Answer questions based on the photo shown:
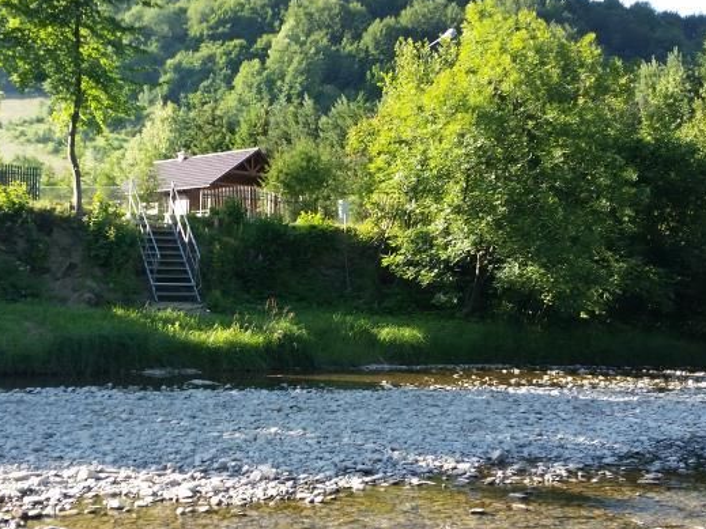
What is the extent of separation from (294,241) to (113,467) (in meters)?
23.1

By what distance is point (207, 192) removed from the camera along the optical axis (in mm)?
55298

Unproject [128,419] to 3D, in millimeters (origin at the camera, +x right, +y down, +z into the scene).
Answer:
(-3952, 2730, 15501)

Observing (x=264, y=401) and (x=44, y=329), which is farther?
(x=44, y=329)

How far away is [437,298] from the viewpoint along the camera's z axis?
1277 inches

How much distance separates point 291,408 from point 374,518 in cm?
741

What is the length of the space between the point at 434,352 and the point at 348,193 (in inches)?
662

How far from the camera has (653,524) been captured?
10652 mm

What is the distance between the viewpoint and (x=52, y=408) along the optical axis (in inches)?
646

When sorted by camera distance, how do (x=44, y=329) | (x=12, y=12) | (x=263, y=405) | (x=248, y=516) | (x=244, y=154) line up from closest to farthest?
(x=248, y=516), (x=263, y=405), (x=44, y=329), (x=12, y=12), (x=244, y=154)

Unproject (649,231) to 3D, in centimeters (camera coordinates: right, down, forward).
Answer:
(1157, -128, 3581)

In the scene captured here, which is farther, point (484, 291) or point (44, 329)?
point (484, 291)

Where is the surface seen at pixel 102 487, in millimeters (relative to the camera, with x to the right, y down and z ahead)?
(-3118, 2779, 10953)

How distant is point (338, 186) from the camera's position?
44.0 m

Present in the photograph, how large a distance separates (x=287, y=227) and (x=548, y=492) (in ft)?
78.2

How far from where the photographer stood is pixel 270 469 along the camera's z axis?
12.3 meters

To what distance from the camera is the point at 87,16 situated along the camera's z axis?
102ft

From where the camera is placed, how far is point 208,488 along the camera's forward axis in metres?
11.2

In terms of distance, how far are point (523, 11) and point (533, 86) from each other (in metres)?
5.00

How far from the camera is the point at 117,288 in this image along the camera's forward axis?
29.9m

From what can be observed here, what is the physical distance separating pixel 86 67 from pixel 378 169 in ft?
37.9

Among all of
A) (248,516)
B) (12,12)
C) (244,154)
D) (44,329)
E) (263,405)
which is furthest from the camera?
(244,154)

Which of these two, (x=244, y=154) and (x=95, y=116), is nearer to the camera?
(x=95, y=116)
